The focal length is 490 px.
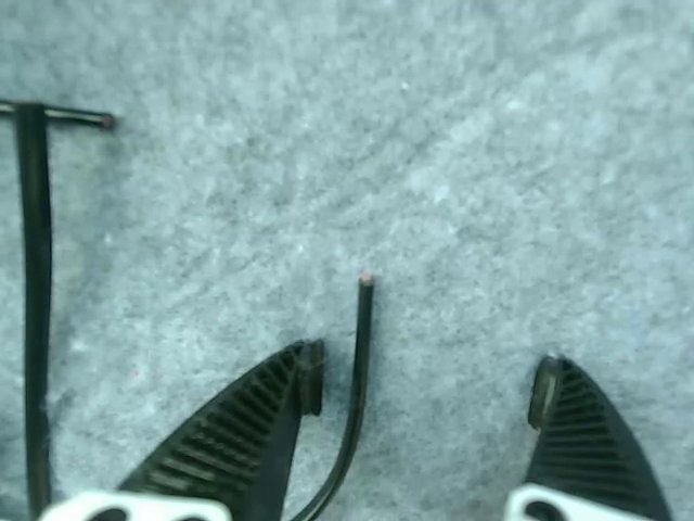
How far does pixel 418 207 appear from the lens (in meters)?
0.10

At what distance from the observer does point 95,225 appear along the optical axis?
0.11 metres

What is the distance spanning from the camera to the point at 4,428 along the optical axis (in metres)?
0.13

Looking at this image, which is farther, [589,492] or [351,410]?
[351,410]

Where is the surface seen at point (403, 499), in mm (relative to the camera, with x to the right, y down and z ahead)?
(12, 62, 127)

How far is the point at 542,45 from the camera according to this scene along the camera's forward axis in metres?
0.09

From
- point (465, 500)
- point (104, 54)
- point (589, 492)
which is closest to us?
point (589, 492)

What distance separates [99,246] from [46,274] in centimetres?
1.4

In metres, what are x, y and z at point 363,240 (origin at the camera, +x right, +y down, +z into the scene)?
(0.001, -0.004, 0.106)

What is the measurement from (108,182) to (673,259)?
0.395 feet

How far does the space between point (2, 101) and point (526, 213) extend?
11.0 cm

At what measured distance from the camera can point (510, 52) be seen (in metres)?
0.09

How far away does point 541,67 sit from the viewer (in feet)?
0.30

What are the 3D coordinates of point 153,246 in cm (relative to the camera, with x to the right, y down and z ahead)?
(-4.6, -0.3, 11.0)

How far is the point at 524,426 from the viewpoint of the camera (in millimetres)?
117

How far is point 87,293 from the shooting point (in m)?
0.12

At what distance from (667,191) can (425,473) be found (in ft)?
0.28

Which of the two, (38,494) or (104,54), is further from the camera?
(38,494)

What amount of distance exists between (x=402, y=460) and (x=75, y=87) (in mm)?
113

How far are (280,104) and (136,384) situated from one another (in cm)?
7.7

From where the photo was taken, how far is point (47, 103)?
10.2 centimetres

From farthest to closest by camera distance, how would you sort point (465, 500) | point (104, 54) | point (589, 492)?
point (465, 500), point (104, 54), point (589, 492)

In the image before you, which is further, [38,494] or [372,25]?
[38,494]
